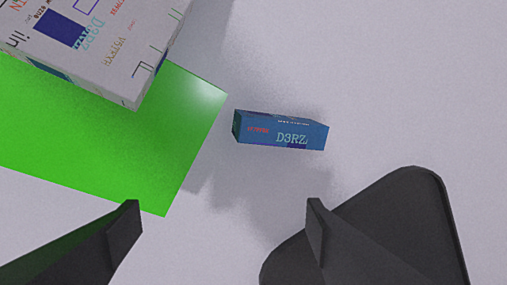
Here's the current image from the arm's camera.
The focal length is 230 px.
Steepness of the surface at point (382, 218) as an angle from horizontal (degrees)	0°
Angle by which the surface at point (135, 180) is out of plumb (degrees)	90°
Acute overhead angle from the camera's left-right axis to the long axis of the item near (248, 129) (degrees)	9°
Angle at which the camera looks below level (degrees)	69°
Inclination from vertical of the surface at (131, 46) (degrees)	63°
